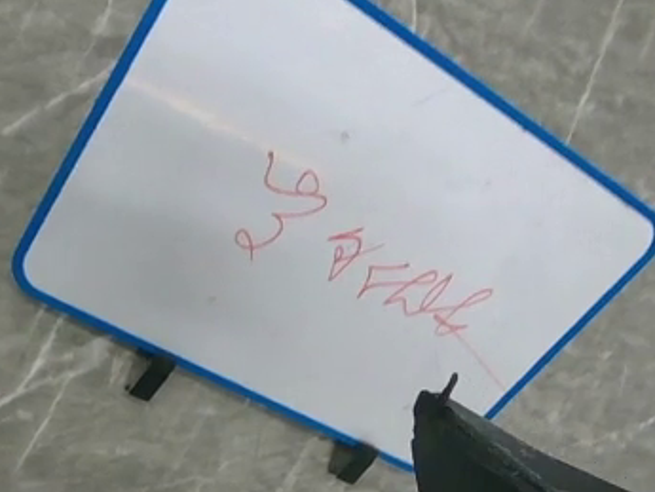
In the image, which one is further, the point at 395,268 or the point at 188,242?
the point at 395,268

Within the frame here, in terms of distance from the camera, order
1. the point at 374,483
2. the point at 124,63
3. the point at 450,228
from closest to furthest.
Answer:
the point at 124,63 < the point at 450,228 < the point at 374,483

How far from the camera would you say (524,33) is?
24.58 inches

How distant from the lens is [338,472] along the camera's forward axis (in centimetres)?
47.7

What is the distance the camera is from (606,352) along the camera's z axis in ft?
2.086

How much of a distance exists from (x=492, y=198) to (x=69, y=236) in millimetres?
218

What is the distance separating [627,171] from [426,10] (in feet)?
0.770

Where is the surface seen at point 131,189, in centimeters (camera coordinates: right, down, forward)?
(-9.6, -2.8, 35.9)

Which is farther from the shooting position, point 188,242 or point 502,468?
point 188,242

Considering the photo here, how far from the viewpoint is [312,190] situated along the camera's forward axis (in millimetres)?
379

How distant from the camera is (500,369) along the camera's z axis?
1.498ft

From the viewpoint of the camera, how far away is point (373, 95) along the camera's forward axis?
363mm

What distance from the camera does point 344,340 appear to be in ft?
1.395

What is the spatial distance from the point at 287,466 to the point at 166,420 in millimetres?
89

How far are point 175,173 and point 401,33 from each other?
0.403 ft

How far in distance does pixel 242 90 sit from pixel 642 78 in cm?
47.0

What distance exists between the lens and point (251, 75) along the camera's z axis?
347 mm

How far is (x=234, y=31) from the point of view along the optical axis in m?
0.336

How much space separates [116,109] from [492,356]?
257 mm

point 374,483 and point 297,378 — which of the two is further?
point 374,483

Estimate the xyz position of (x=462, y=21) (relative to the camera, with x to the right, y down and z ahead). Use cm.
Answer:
(9.8, -16.6, 59.0)

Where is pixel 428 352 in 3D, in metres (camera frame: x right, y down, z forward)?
(0.057, 0.062, 0.440)

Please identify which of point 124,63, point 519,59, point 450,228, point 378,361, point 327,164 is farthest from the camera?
point 519,59
